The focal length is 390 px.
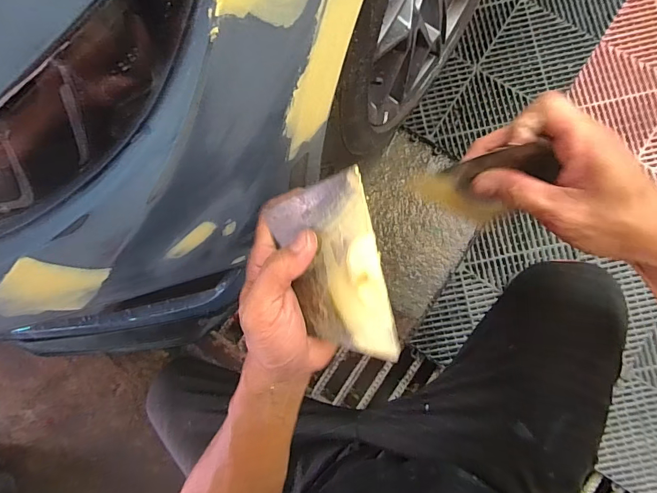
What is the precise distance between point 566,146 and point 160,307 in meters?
0.61

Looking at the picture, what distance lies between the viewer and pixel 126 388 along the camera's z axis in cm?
90.8

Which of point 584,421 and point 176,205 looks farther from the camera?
point 584,421

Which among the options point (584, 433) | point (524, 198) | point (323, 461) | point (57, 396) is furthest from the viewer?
point (57, 396)

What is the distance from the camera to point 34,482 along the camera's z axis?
0.91m

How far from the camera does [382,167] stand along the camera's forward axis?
2.891 ft

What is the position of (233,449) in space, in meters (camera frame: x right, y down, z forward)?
(-0.080, 0.173, 0.342)

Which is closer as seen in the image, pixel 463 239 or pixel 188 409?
pixel 188 409

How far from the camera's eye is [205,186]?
1.016 feet

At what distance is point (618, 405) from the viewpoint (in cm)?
77.5

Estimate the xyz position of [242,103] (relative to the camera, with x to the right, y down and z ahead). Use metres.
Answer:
(-0.058, -0.098, 0.274)

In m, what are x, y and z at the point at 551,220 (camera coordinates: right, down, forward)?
(0.156, -0.018, 0.266)

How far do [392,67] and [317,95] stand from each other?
1.058 ft

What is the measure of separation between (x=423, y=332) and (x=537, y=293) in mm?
475

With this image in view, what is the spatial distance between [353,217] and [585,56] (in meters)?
0.91

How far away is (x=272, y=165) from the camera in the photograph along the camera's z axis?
364 millimetres

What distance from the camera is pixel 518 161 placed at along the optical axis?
0.27m

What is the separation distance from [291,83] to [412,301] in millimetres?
638

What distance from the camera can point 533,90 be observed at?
84.4 centimetres

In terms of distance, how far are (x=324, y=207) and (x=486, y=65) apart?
807 millimetres

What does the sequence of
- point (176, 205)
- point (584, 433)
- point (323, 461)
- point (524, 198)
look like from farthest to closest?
point (323, 461) → point (584, 433) → point (176, 205) → point (524, 198)

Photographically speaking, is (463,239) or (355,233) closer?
(355,233)

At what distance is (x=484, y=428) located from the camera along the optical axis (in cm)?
42.8
